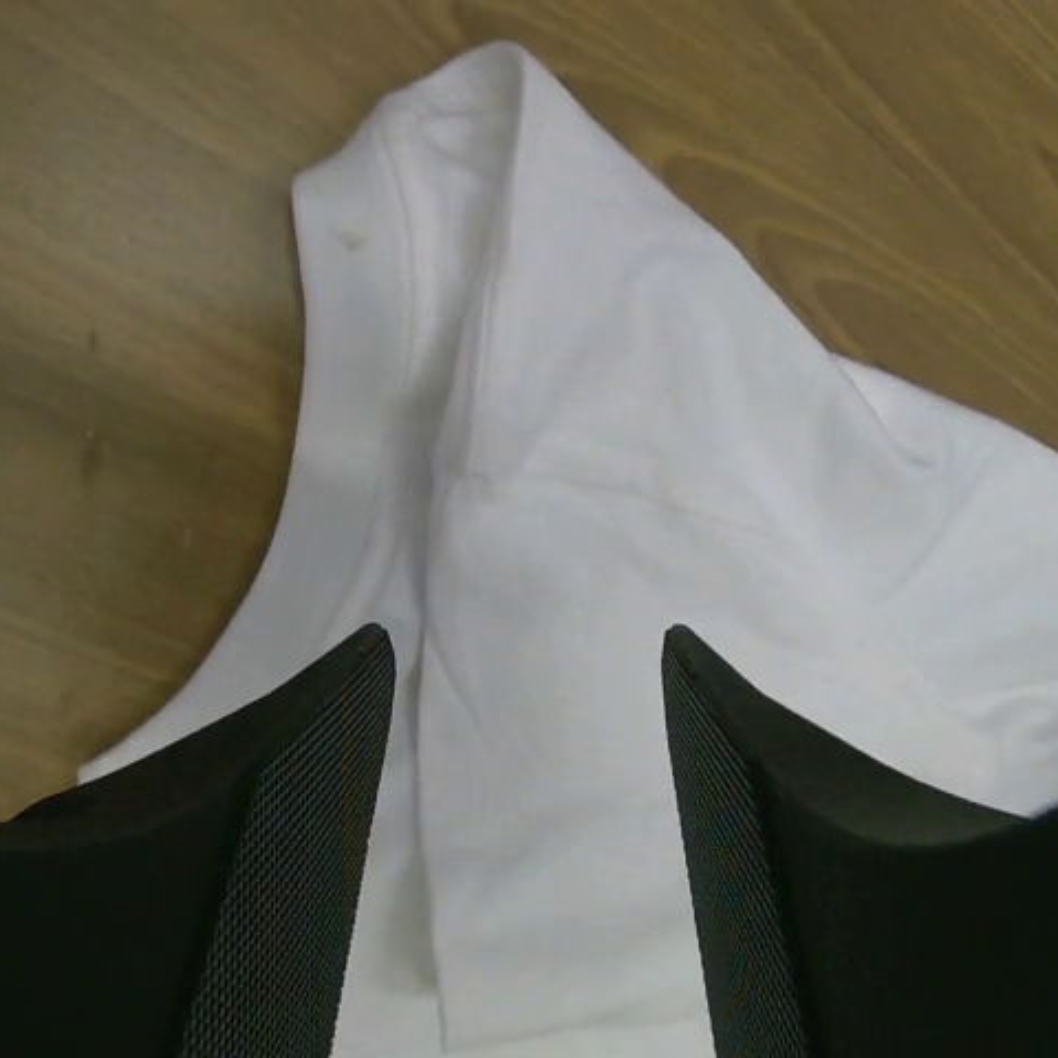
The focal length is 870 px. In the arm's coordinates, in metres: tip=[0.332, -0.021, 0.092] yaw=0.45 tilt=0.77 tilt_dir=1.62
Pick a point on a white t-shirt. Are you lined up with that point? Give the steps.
White t-shirt: at (580, 441)
Going straight down, the gripper lands at: (429, 564)
Offset right in the picture ≈ 0.041 m
Offset up in the picture ≈ 0.030 m
Picture right, in the arm's axes = (cos(yaw), sin(yaw)) = (cos(0.45), sin(0.45)) = (0.900, 0.435)
Picture up, in the arm's axes = (-sin(yaw), cos(yaw)) = (-0.435, 0.900)
Move = offset right * picture right + offset up * picture up = 0.041 * (0.900, 0.435) + 0.030 * (-0.435, 0.900) = (0.024, 0.045) m
New position = tip + move = (0.332, -0.021) + (0.024, 0.045) = (0.356, 0.024) m
Length of the move = sqrt(0.024^2 + 0.045^2) = 0.051 m
Lined up (within 0.02 m)? 0.051 >= 0.02, so no
